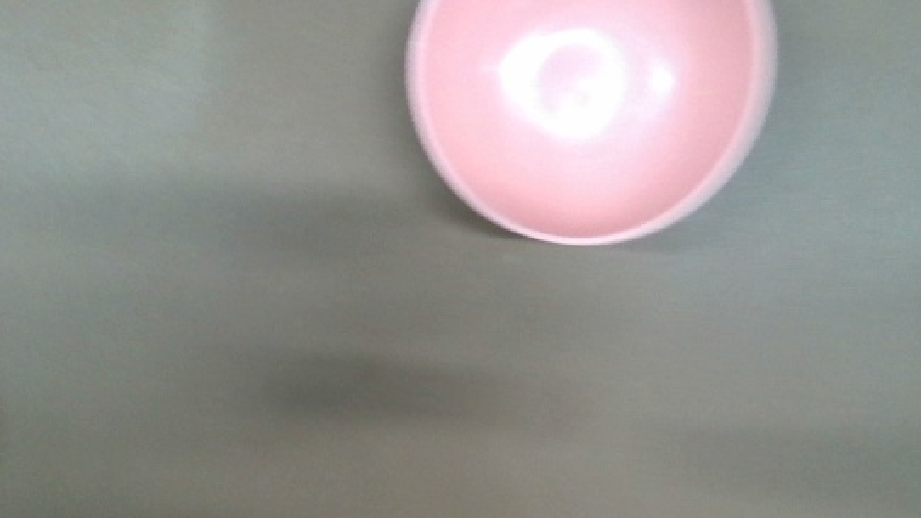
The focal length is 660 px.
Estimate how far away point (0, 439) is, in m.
0.36
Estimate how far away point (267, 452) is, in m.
0.34
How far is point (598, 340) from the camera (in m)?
0.32
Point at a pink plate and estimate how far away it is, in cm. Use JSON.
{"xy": [592, 56], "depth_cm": 28.7}
